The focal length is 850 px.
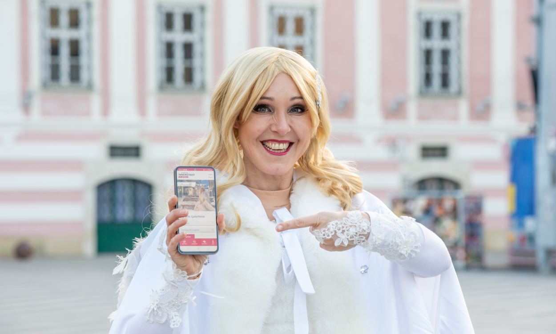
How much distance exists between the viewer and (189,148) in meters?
2.87

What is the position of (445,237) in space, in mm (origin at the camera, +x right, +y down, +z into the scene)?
(3011, 1263, 15375)

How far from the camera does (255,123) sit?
2.64 metres

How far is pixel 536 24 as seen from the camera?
15094 millimetres

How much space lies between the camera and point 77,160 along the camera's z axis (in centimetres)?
1905

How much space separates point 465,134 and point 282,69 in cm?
1823

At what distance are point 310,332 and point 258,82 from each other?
77 cm

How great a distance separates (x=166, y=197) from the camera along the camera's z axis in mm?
2701

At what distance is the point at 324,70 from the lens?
20.1 meters

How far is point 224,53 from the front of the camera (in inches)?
770

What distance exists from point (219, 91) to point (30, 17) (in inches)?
680

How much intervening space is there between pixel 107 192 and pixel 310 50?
18.8 ft

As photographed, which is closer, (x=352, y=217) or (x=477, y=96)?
(x=352, y=217)

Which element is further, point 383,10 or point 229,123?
point 383,10

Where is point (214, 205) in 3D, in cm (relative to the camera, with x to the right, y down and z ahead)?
(-18, 11, 245)

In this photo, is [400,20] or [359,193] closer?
[359,193]

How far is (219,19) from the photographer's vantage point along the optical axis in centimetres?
1958

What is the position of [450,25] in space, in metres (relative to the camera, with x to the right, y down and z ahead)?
(4.14, -3.39, 20.48)

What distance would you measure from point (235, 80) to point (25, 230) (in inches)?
673

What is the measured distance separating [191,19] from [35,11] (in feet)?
11.3

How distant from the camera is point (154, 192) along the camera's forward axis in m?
19.1
